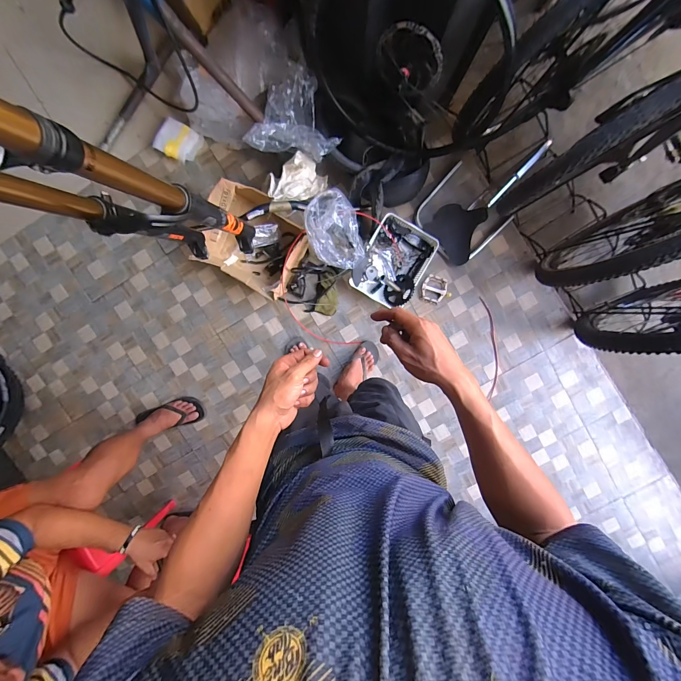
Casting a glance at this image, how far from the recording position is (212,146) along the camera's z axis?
127.8 centimetres

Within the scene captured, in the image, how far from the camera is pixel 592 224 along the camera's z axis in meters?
1.372

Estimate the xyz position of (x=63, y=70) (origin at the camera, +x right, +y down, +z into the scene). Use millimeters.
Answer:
(-1153, -1124, 1294)

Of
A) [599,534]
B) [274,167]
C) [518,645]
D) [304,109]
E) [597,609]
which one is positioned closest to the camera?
[518,645]

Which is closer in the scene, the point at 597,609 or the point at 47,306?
the point at 597,609

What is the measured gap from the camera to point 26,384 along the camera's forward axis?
1409 millimetres

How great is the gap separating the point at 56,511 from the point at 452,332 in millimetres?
1456

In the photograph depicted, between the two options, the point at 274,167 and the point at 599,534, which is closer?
the point at 599,534

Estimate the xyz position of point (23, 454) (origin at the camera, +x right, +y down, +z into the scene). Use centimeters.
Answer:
(-145.9, 52.3, 142.9)

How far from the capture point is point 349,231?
3.721 feet

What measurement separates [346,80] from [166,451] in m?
1.673

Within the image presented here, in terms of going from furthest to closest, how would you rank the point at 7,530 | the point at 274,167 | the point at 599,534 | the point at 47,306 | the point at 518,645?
1. the point at 47,306
2. the point at 274,167
3. the point at 7,530
4. the point at 599,534
5. the point at 518,645

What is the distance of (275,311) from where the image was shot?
1.360 metres

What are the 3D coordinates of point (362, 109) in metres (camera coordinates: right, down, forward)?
(0.080, -0.840, 1.128)

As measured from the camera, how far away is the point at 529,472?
15.20 inches

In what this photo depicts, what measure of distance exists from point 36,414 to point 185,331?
0.805 m

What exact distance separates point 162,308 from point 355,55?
1.200 m

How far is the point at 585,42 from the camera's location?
91.3 cm

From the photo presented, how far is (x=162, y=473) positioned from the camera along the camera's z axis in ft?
4.754

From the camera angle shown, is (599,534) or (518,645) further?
(599,534)

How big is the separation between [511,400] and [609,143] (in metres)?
0.995

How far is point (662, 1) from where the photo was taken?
0.927 meters

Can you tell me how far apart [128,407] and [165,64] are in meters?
1.440
